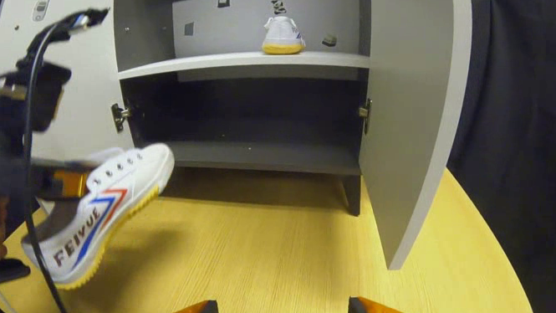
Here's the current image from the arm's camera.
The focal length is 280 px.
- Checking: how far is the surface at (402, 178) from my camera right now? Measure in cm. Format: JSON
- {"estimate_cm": 22.6}
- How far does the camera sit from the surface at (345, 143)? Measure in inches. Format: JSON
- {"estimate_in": 20.8}
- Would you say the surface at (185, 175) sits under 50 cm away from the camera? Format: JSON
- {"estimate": false}
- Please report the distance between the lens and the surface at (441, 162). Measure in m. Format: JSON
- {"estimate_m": 0.167}
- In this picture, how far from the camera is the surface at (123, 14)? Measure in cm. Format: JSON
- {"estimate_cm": 41.5}
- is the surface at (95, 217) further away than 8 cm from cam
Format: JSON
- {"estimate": true}
